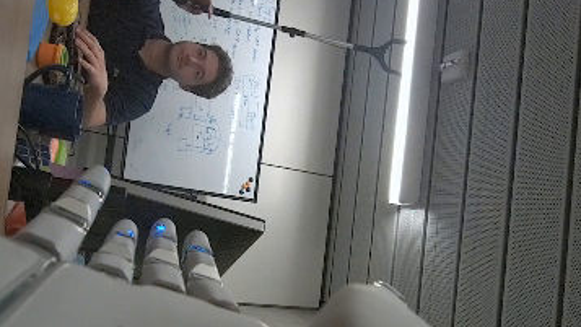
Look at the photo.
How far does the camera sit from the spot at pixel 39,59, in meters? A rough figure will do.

~0.65 meters

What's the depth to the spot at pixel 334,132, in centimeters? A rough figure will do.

~260 centimeters

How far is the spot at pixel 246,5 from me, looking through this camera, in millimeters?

~2192 millimeters

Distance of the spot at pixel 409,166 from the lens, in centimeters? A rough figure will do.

~190 centimeters

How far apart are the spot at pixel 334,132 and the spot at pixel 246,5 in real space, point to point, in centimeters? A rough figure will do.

~96 centimeters

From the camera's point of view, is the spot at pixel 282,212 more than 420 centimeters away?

no

